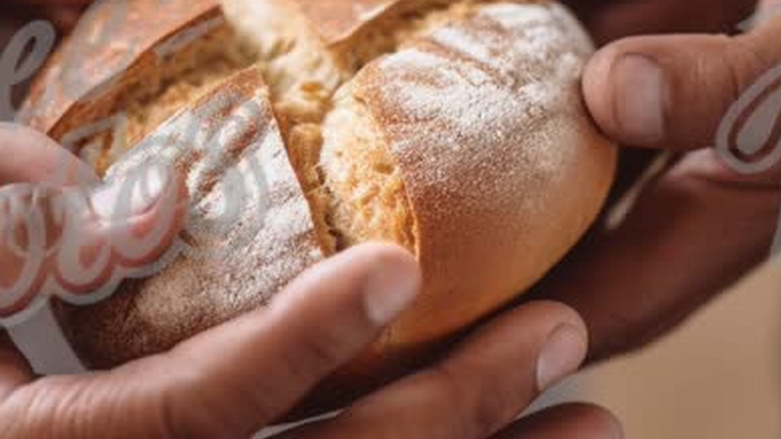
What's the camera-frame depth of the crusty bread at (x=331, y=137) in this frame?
about 35.1cm

